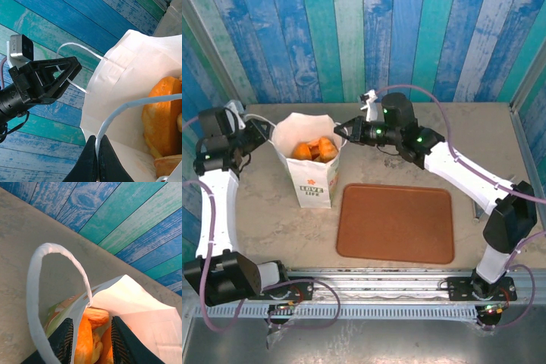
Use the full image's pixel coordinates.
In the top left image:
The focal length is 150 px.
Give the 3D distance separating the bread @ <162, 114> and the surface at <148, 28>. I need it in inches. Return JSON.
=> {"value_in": 19.9}
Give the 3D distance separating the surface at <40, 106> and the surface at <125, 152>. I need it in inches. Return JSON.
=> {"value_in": 15.6}
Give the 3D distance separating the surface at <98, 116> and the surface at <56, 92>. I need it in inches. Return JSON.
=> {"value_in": 3.6}
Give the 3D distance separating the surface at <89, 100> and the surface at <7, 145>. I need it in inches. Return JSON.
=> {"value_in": 18.4}
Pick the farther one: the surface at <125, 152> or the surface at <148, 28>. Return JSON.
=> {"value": "surface at <148, 28>"}
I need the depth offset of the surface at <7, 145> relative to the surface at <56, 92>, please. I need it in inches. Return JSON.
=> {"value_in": 11.4}
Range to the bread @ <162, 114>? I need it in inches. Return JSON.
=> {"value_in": 10.3}
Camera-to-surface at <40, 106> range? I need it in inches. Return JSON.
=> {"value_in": 22.8}
